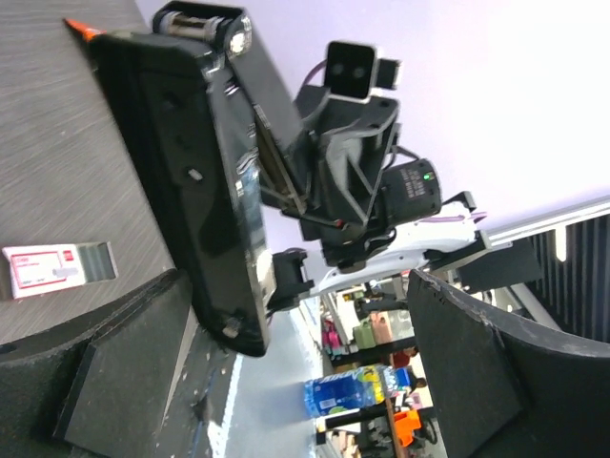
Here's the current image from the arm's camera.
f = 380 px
How much farther than the point at column 517, row 426 is the point at column 316, row 294 from the camera?
A: 51.9 centimetres
B: 87.0 centimetres
Answer: A
Estimate the true distance between the point at column 172, row 371 and the point at column 316, row 294.
A: 47.3 centimetres
B: 103.6 centimetres
C: 226.6 centimetres
D: 495.8 centimetres
Answer: A
Who is nearer to the camera, the point at column 20, row 354 or the point at column 172, row 371?
A: the point at column 172, row 371
B: the point at column 20, row 354
Answer: B
Is the distance from the camera to the point at column 495, row 340 smaller than the distance from the camera to the point at column 303, row 439?
A: Yes
B: No
Answer: A
From this vantage point, how far off is the point at column 233, row 301?
A: 3.6 centimetres
B: 1.7 centimetres
C: 15.3 centimetres
D: 7.4 centimetres
Answer: C
